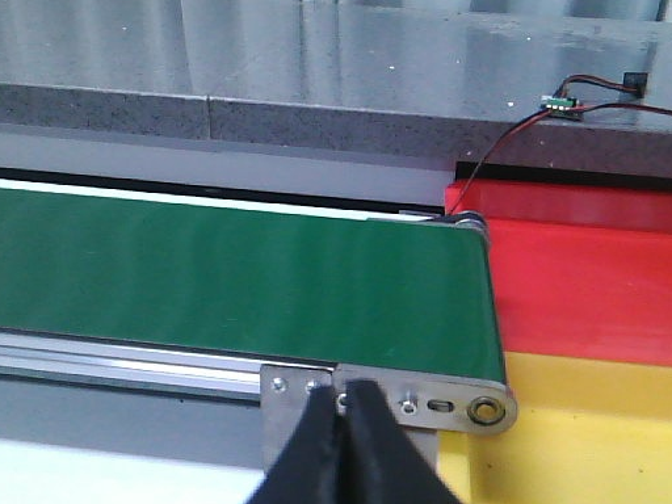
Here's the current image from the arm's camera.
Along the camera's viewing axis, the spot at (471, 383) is 281 millimeters out.
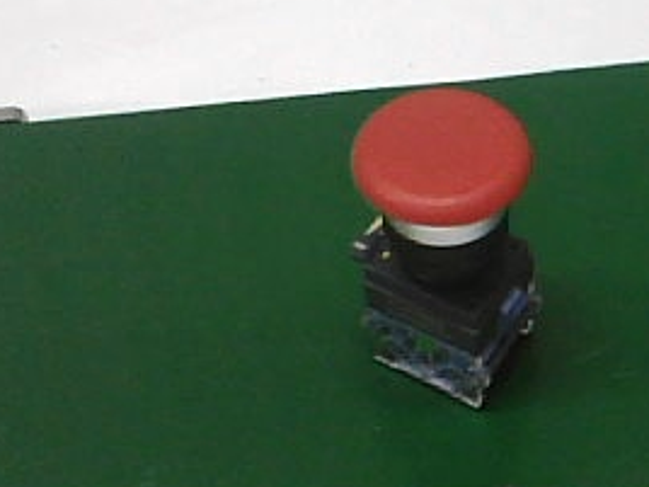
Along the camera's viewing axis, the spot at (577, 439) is 284 millimeters out.
